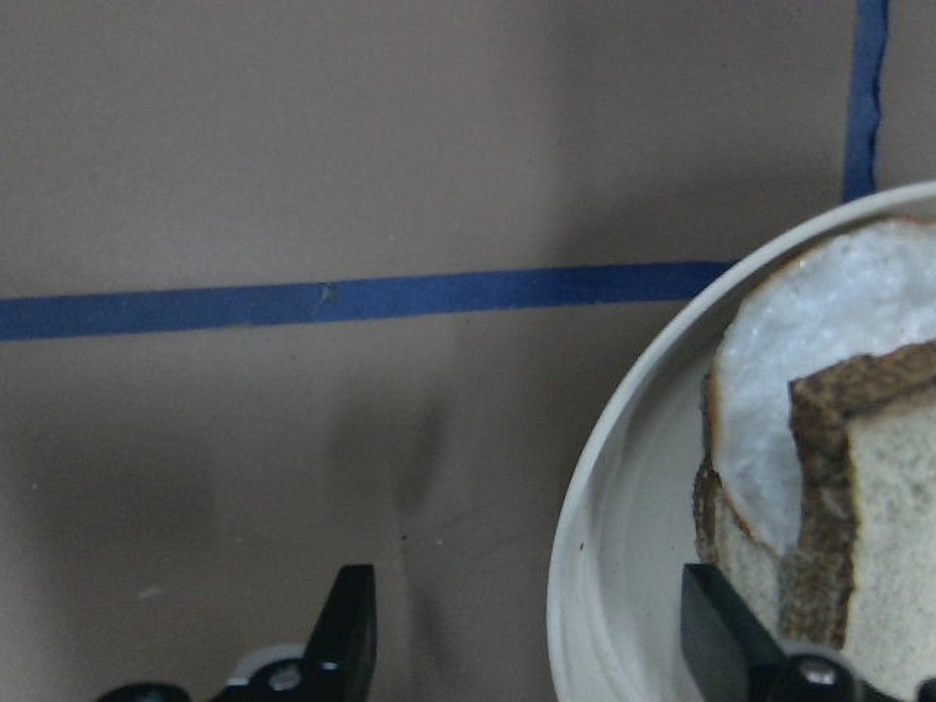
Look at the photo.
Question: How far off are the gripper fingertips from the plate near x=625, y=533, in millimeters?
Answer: 37mm

